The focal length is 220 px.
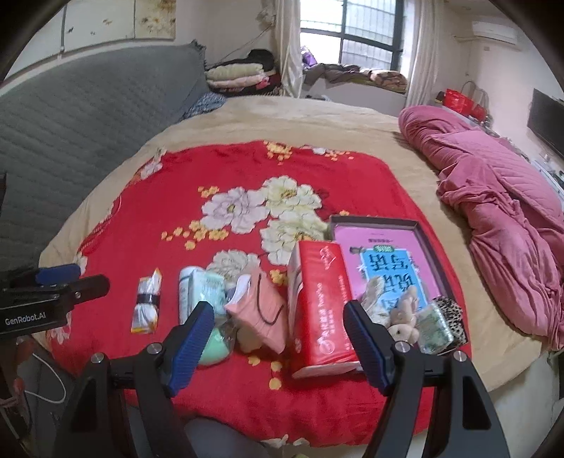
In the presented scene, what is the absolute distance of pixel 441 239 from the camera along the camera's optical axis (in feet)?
1.480

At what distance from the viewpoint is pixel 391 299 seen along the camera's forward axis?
33.5cm

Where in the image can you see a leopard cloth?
[451,310]

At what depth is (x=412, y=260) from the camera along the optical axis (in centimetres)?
39.2

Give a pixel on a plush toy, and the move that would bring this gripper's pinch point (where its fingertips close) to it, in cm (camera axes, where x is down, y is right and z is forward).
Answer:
[402,317], offset (6.8, 17.9, 14.0)

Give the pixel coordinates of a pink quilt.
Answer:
(500, 218)

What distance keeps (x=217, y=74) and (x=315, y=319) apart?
2.033m

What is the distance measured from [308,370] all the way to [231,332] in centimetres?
11.2

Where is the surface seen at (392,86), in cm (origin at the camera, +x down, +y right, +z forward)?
(-214.5, 151.6, 200.8)

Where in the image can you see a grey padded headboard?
(71, 140)

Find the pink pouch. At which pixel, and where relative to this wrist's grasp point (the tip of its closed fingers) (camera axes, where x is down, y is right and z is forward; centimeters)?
[261, 310], offset (4.2, -2.4, 12.8)

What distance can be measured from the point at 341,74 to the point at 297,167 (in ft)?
8.276

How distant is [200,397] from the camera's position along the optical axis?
8.65 inches

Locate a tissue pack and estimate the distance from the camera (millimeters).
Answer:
(433,327), 252 millimeters

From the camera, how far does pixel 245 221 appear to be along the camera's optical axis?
1.518ft

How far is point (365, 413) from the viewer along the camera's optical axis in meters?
0.212

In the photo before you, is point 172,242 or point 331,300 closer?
point 331,300

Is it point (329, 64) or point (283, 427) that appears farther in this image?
point (329, 64)

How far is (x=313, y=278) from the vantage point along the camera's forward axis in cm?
26.9

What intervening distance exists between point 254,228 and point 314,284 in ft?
0.730

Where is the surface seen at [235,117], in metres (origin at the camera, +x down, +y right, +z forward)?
(-0.709, -0.242, 1.019)

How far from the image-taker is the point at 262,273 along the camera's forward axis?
0.302 m
